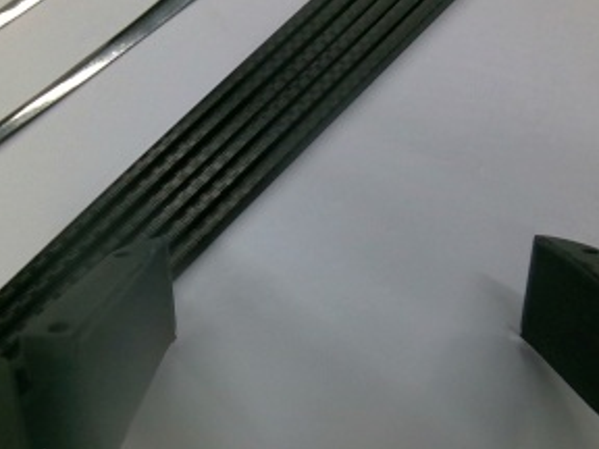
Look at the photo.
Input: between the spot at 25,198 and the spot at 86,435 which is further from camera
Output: spot at 25,198
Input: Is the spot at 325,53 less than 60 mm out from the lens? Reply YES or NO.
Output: NO
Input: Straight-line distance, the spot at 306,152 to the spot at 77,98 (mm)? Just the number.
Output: 74
